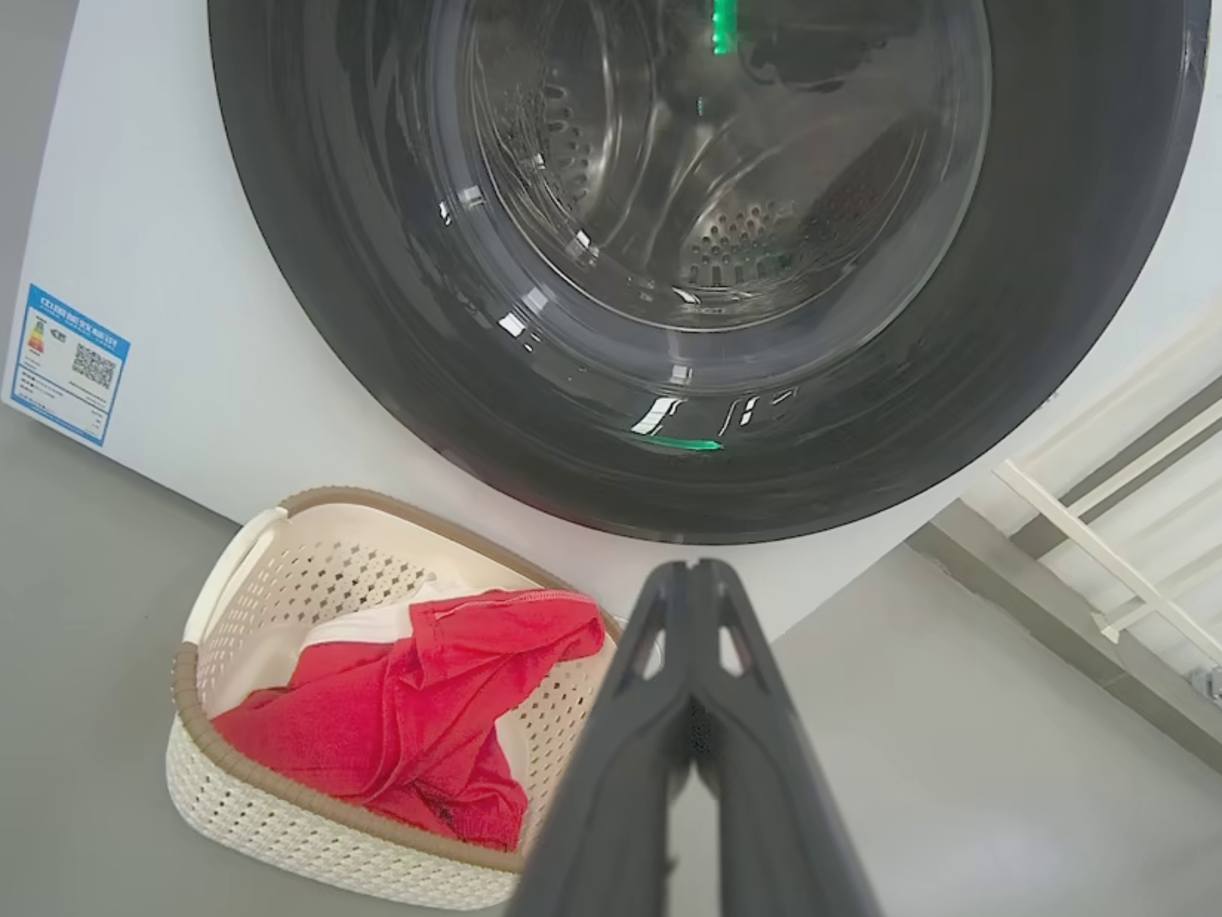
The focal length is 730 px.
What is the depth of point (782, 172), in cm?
42.3
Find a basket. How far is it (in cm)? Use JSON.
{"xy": [344, 548], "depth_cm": 52.2}
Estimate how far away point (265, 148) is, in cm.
36.8
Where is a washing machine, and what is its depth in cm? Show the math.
Pixel: (621, 248)
Opposite edges: (19, 289), (1215, 289)
Size in pixels = 1215 - 19 = 1196 px
Actual size: about 74.5 cm
Distance = focal length * actual size / size in pixels = 730 * 74.5 / 1196 = 45.5 cm
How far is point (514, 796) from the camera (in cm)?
50.5
